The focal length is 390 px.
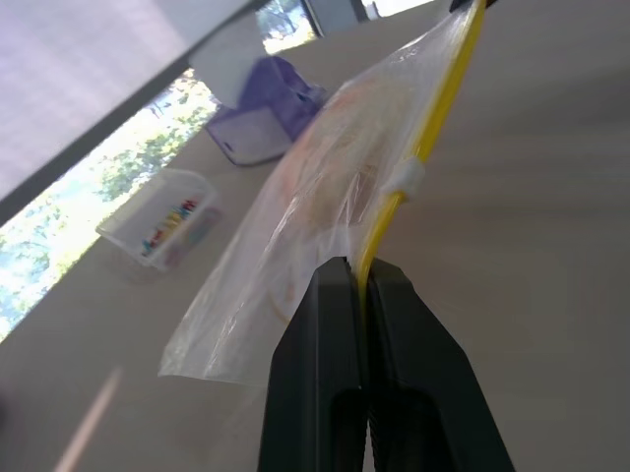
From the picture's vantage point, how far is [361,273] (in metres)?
0.08

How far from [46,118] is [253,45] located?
1.496 ft

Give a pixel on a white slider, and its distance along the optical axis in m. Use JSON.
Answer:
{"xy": [404, 177], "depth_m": 0.085}

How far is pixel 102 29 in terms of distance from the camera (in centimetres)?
69.4

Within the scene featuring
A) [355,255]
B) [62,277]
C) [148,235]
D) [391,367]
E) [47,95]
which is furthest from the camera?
[47,95]

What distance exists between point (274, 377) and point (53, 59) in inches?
31.46

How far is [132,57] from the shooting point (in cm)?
74.3

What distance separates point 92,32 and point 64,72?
0.09 meters

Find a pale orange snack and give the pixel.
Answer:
(330,162)

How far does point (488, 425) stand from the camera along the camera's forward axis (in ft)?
0.19

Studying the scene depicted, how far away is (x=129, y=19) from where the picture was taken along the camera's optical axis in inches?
28.54

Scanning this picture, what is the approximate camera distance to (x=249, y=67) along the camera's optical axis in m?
0.41

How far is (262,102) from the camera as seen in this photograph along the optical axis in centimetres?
39.7

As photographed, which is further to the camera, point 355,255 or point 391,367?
point 355,255

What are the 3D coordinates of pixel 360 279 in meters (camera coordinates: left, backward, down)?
(-0.010, -0.083, 0.008)

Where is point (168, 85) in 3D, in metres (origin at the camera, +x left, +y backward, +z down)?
(0.307, -0.813, -0.329)

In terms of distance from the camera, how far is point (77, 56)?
673 millimetres

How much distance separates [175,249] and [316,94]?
23.4 cm
